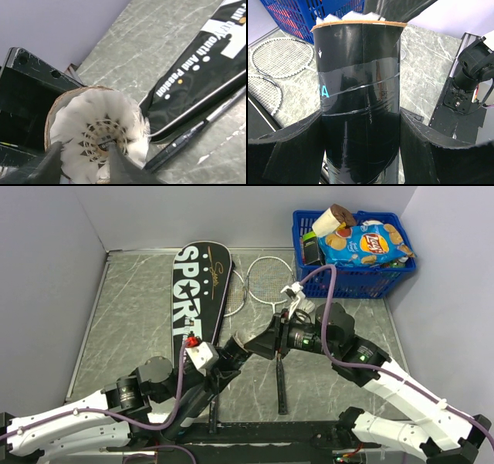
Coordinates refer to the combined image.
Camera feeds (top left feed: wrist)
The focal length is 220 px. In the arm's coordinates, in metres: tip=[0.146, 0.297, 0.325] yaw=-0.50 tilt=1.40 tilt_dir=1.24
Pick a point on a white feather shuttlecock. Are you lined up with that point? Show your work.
White feather shuttlecock: pixel (97, 127)
Spot straight below the gripper: (87, 148)
Offset right in the picture: about 0.007 m
Offset up in the picture: about 0.014 m
Picture right, in the arm's axes = (cos(yaw), sin(yaw)) = (cos(-0.50), sin(-0.50)) = (0.878, -0.479)
Picture up, in the arm's axes = (-sin(yaw), cos(yaw)) = (0.479, 0.878)
Move = offset right * picture right + offset up * picture up = 0.007 * (0.878, -0.479) + 0.014 * (0.479, 0.878) = (0.013, 0.009) m
Goal = tip + move = (0.146, 0.297) + (0.013, 0.009) = (0.159, 0.306) m
Distance to move = sqrt(0.013^2 + 0.009^2) = 0.016 m
Lined up (within 0.02 m)? 0.016 < 0.02, so yes
